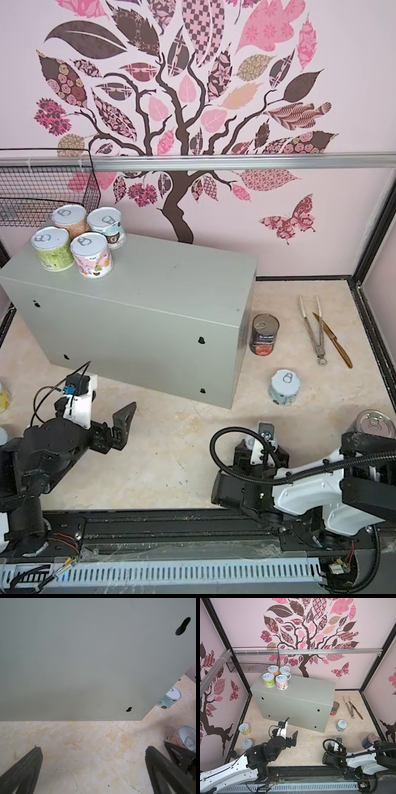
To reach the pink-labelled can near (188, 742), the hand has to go right.
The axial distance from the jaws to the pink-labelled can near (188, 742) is 138 mm.
